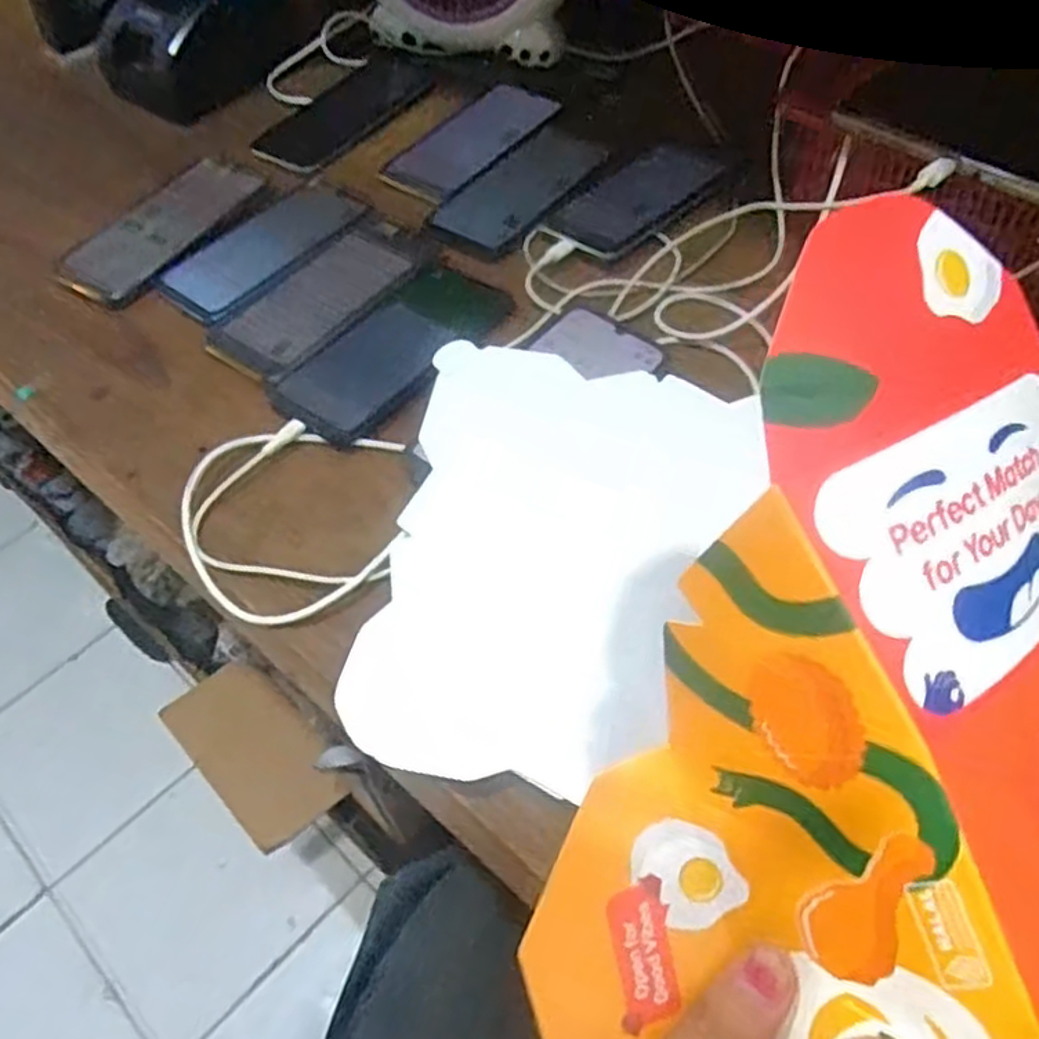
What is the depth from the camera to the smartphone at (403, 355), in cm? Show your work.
Edge pixels: (307, 428), (492, 286)
Actual span across the view ≈ 15.1 cm
Span in pixels = √((492 − 307)² + (428 − 286)²) = 233 px
Focal length ≈ 860 px
Depth = focal length × actual span ÷ span in pixels = 860 × 15.1 ÷ 233 = 55.7 cm
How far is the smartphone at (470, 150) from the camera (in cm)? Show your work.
Edge pixels: (403, 189), (534, 93)
Actual span across the view ≈ 13.7 cm
Span in pixels = √((534 − 403)² + (189 − 93)²) = 162 px
Depth = focal length × actual span ÷ span in pixels = 860 × 13.7 ÷ 162 = 72.7 cm
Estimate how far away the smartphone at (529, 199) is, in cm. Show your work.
Edge pixels: (458, 243), (592, 141)
Actual span across the view ≈ 13.1 cm
Span in pixels = √((592 − 458)² + (243 − 141)²) = 168 px
Depth = focal length × actual span ÷ span in pixels = 860 × 13.1 ÷ 168 = 67.1 cm
